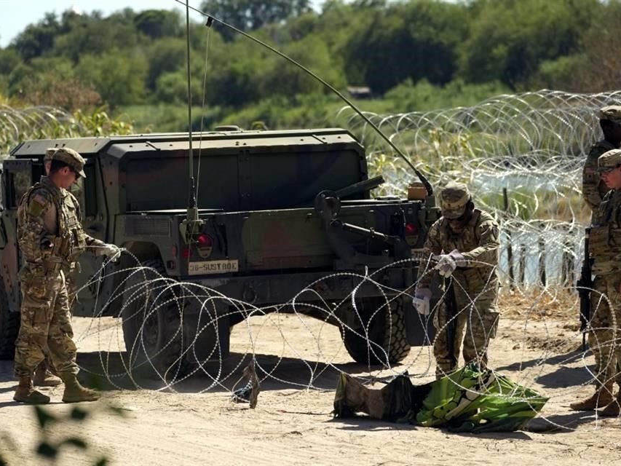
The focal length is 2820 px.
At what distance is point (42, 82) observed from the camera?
235 ft

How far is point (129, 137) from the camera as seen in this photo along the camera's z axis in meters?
21.4

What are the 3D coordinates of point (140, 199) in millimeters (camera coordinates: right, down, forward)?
(-1250, -244, 20746)

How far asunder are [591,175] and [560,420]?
264 cm

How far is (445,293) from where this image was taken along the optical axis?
688 inches

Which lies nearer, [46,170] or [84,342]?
[46,170]

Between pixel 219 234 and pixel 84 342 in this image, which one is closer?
pixel 219 234

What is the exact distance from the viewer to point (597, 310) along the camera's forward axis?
55.0 feet

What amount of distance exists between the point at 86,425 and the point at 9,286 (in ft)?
48.2

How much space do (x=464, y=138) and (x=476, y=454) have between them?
21.5 meters

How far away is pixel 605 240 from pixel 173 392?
3499 millimetres

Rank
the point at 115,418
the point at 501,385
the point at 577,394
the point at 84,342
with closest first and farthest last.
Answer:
the point at 115,418 < the point at 501,385 < the point at 577,394 < the point at 84,342

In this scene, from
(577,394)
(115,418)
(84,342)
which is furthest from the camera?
(84,342)

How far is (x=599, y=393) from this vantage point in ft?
55.8

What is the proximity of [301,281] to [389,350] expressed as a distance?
133 cm

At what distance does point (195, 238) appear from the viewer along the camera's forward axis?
19.0 metres

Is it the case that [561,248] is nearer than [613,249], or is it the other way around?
[613,249]

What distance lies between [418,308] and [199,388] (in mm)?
2603

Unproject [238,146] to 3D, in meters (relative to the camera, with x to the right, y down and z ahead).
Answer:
(-0.55, -0.66, 21.42)

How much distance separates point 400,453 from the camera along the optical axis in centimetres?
1464

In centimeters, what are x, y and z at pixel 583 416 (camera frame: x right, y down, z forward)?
(165, 110, 1697)

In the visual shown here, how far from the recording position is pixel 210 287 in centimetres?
1901

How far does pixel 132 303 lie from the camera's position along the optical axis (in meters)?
19.8
